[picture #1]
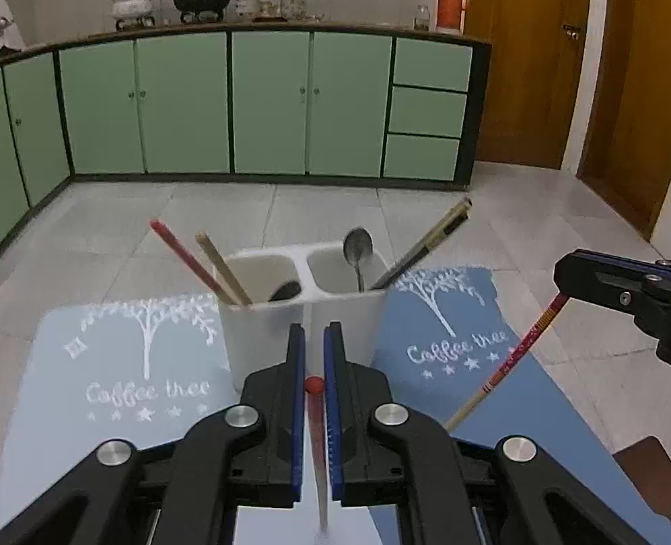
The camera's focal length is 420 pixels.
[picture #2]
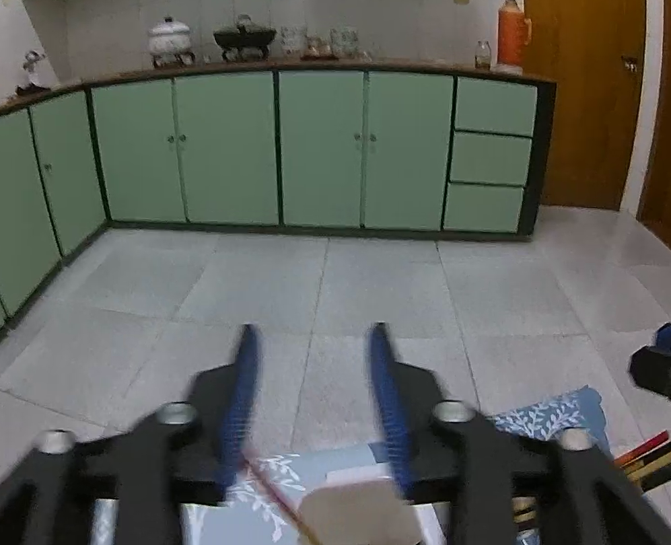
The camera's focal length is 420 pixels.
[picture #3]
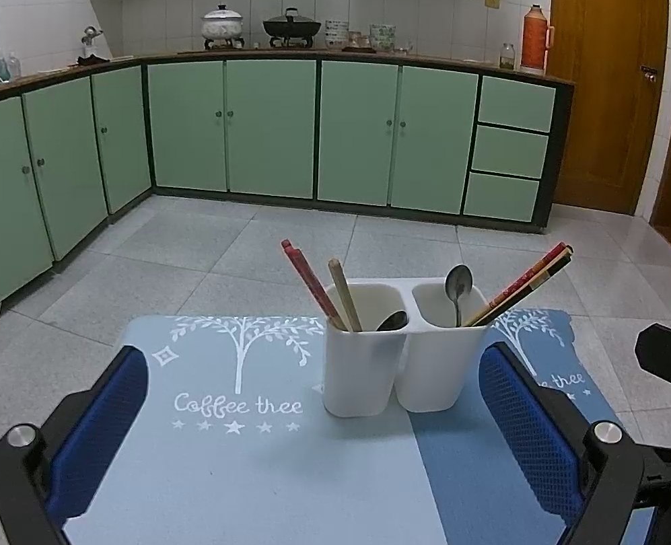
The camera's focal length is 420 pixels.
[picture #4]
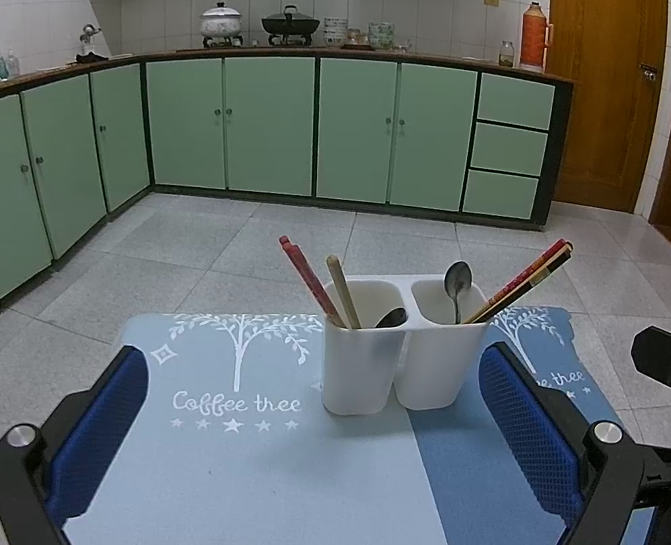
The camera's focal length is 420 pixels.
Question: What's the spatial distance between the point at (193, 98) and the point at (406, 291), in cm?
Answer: 189 cm

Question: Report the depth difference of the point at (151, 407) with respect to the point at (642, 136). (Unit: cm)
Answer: -166 cm

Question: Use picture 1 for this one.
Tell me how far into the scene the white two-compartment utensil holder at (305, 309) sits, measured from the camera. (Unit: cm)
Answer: 34 cm

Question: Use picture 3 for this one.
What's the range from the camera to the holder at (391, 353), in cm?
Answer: 35 cm

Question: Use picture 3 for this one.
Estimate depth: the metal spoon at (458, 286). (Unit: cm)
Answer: 39 cm

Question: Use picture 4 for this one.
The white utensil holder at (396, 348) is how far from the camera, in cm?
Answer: 35 cm

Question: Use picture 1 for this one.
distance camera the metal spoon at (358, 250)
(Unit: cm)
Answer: 39 cm

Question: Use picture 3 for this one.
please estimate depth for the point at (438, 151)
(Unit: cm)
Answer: 182 cm

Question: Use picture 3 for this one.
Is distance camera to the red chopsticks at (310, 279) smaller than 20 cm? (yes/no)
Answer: No

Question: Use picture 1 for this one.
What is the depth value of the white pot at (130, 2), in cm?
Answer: 156 cm

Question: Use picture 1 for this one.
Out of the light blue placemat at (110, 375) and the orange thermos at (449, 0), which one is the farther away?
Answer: The orange thermos

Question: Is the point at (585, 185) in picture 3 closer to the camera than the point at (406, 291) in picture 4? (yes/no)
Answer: No

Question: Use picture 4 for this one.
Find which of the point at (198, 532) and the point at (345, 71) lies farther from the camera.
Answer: The point at (345, 71)

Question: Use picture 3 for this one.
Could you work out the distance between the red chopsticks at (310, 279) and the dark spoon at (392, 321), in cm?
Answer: 9 cm

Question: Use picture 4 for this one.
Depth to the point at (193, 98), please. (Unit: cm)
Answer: 186 cm

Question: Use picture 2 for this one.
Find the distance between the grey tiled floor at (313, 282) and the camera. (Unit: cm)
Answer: 158 cm

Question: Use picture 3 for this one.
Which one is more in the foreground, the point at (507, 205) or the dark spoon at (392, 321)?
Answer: The dark spoon at (392, 321)

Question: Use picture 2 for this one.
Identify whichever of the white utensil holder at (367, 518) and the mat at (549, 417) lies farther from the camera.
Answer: The mat

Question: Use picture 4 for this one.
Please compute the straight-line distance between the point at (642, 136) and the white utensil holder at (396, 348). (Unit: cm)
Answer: 275 cm

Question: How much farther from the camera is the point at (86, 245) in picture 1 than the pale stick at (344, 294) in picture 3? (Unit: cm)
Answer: 116 cm

